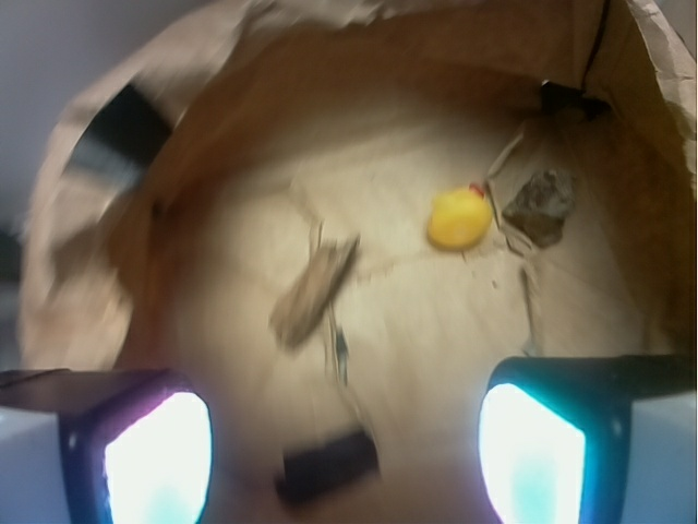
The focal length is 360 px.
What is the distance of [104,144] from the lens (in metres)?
0.118

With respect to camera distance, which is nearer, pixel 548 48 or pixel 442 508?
pixel 548 48

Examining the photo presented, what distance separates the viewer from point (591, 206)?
0.619 ft

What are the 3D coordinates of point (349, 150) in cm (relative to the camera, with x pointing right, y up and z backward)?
(1.1, 6.9, -21.0)

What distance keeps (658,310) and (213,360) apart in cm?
23.2

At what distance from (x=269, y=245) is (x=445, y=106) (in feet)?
0.423

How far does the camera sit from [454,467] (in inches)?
6.83

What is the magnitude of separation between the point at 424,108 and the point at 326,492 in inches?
8.44

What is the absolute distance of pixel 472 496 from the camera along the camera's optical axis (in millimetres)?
169

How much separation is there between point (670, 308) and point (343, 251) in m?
0.164

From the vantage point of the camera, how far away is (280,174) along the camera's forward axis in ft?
0.696

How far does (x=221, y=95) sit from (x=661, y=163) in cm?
21.4

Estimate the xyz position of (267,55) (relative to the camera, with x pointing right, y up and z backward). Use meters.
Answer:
(-0.028, 0.093, -0.153)

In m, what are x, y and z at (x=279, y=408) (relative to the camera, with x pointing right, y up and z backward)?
(-0.027, -0.074, -0.187)

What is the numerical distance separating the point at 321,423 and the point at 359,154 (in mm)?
150

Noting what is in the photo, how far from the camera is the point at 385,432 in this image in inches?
7.11

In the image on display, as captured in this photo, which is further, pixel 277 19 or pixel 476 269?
pixel 476 269

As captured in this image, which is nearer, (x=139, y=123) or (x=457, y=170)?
(x=139, y=123)

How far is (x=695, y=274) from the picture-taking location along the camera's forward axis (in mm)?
151

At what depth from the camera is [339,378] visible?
18.8 centimetres

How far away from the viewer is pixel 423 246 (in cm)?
19.9
